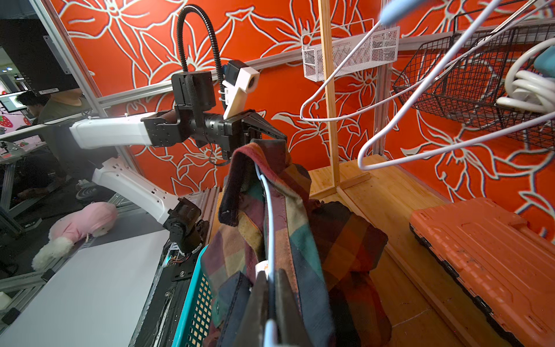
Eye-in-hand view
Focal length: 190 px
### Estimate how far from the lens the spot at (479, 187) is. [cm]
49.4 cm

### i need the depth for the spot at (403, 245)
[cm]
47.5 cm

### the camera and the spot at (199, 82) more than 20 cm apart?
yep

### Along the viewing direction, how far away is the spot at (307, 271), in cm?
13.0 cm

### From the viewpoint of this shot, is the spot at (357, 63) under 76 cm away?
yep

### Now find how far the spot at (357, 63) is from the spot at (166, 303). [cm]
78.6 cm

